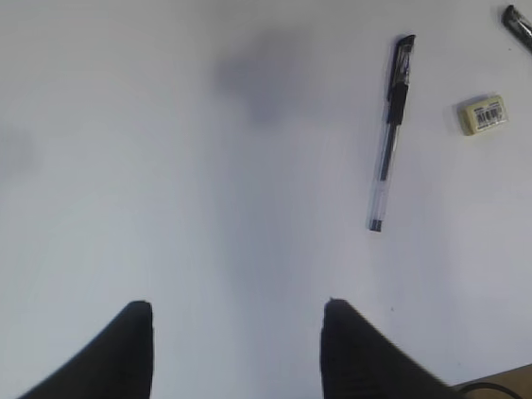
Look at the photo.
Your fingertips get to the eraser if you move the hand 7.7 inches right, 0.5 inches up and 10.5 inches forward.
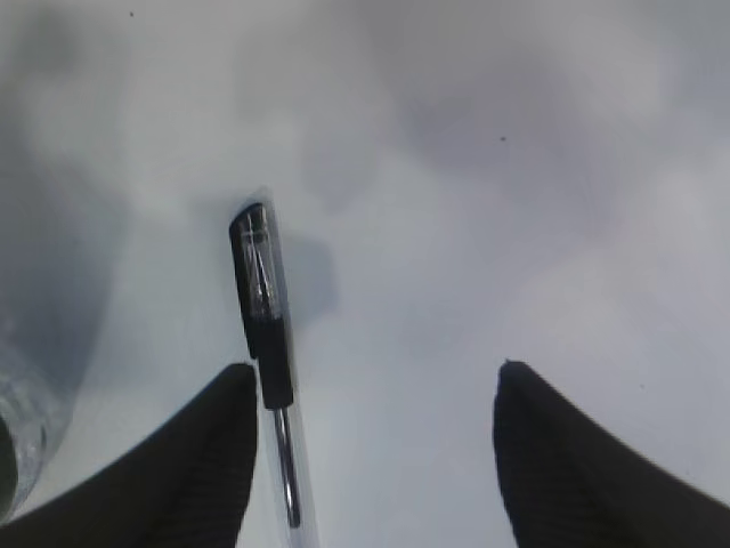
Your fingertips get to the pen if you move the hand 1.5 inches left, 0.0 inches up and 2.7 inches forward.
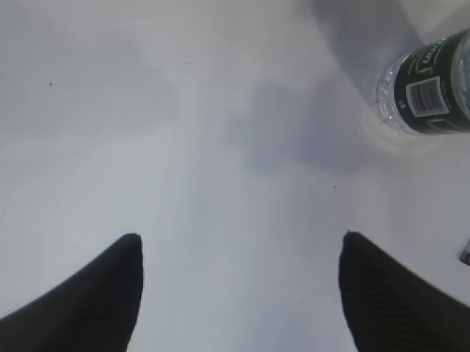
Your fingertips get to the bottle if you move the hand 4.2 inches right, 1.3 inches up and 4.3 inches forward.
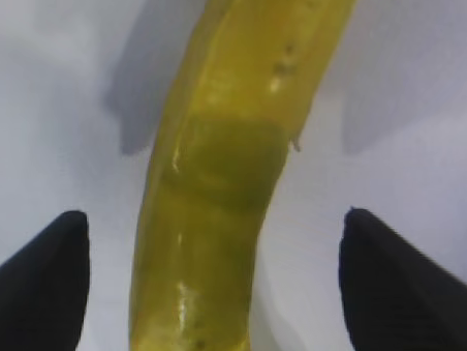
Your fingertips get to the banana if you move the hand 0.6 inches right, 2.1 inches up and 0.7 inches forward.
